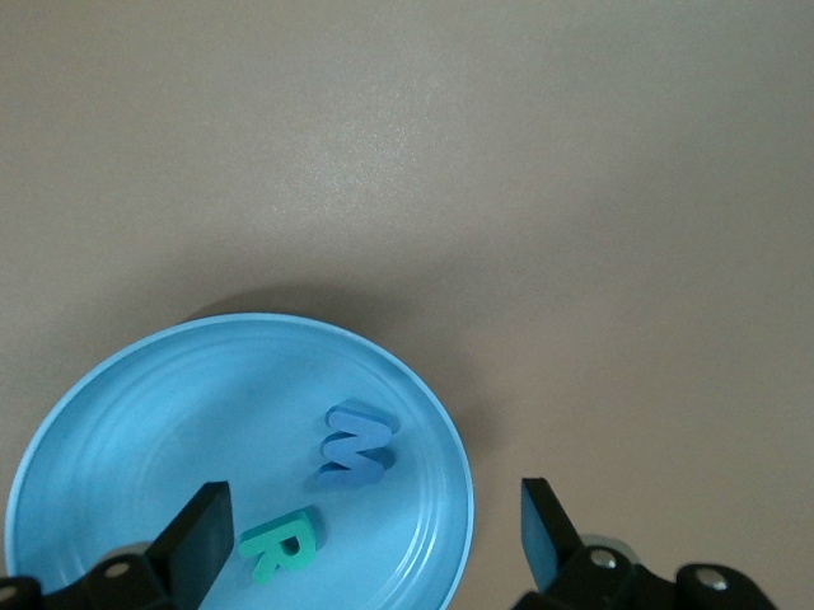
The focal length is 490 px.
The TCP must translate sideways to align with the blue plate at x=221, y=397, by 3.0 in left.
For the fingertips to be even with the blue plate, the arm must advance 2.6 in.
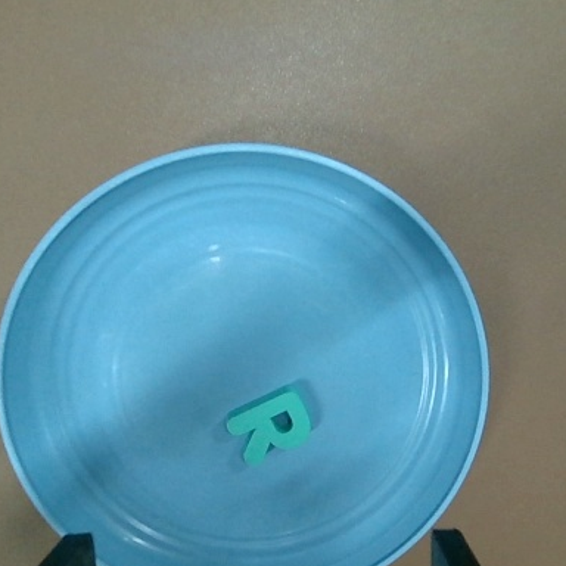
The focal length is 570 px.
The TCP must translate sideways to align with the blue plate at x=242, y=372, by 0.6 in left.
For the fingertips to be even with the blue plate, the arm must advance 3.5 in.
